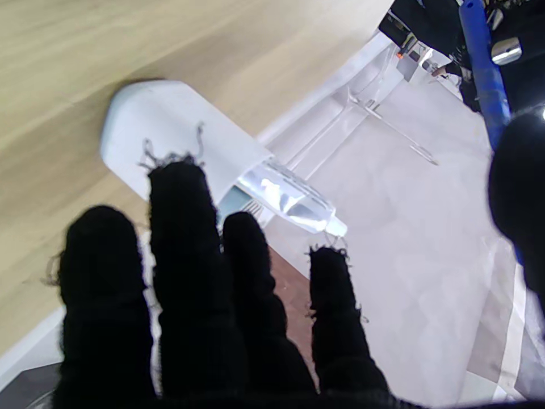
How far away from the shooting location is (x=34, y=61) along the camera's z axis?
0.572 feet

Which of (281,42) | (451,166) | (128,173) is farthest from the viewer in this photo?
(451,166)

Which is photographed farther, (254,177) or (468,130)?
(468,130)

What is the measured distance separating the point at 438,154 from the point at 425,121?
115 millimetres

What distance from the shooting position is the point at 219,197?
0.229m

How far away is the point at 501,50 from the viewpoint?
19.5cm

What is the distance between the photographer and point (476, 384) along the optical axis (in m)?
0.587

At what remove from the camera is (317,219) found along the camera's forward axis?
0.287 metres

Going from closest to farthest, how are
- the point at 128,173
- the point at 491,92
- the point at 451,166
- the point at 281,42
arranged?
the point at 491,92 → the point at 128,173 → the point at 281,42 → the point at 451,166

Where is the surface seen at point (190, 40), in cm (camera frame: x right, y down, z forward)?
(-6.7, -13.5, 26.0)

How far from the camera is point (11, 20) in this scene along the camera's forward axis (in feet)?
0.494

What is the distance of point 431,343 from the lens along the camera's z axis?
0.618 meters

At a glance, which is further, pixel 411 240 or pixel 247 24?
pixel 411 240

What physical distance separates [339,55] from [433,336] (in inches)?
25.91

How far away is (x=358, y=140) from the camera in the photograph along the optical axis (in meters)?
0.793

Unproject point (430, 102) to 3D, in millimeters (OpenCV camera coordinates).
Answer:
(484, -312, 925)

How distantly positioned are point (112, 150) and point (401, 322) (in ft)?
2.011

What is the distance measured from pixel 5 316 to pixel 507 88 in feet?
1.689

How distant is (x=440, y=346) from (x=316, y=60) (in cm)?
62.8

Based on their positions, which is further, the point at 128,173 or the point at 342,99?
the point at 342,99

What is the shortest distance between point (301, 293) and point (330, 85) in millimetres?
518

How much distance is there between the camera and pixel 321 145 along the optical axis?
0.719 metres

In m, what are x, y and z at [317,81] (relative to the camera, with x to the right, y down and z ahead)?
(0.102, -0.279, 0.702)
